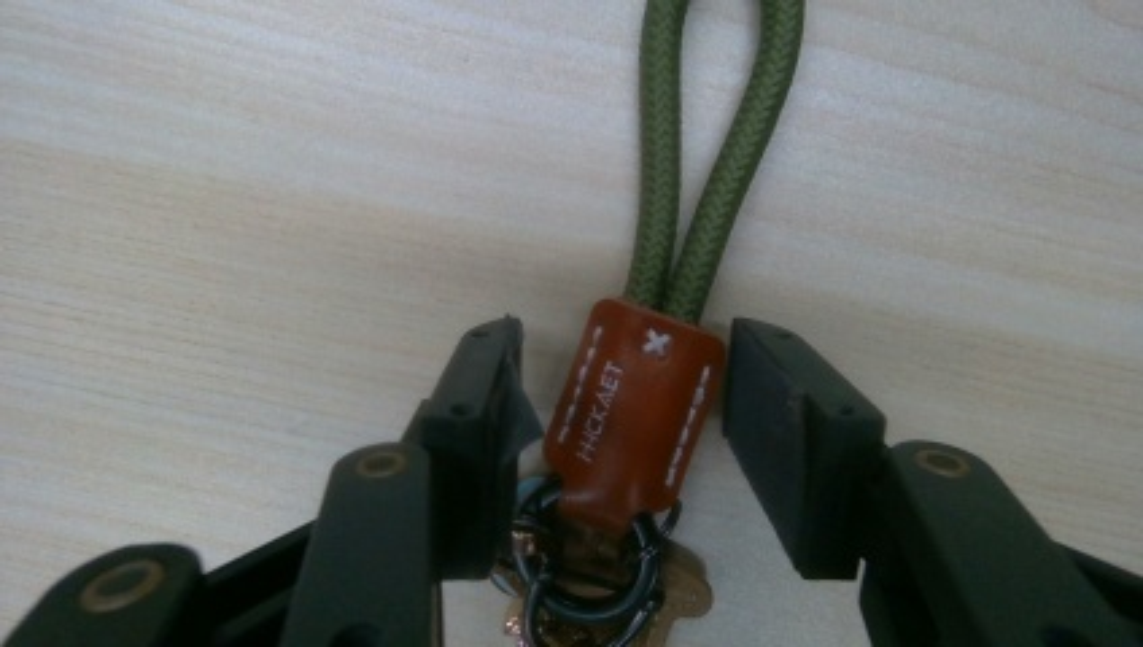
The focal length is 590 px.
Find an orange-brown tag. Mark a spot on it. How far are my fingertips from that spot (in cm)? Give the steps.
Where the fingertips would meet: pixel (616, 357), depth ≈ 11.2 cm
Orange-brown tag: pixel (640, 389), depth ≈ 8.7 cm
Ahead = object depth - fingertip depth = 8.7 - 11.2 = -2.5 cm
Right of the fingertips ≈ 0.1 cm
Down from the fingertips ≈ 0.3 cm
Straight-line distance = √(ahead² + right² + down²) = √((-2.5)² + 0.1² + 0.3²) = 2.5 cm
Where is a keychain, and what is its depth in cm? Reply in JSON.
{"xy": [605, 580], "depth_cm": 9.4}
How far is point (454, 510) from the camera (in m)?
0.072
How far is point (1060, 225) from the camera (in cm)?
10.9
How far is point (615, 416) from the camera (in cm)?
8.7
